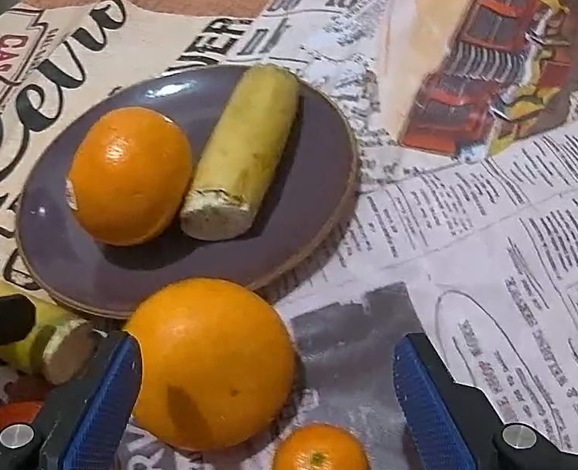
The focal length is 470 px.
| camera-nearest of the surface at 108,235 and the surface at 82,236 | the surface at 108,235 |
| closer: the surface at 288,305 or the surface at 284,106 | the surface at 288,305 |
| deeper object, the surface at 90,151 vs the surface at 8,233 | the surface at 8,233 |
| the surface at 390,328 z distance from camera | 19.7 cm |
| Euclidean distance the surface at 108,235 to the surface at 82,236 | 5.2 cm |
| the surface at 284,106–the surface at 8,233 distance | 18.5 cm |
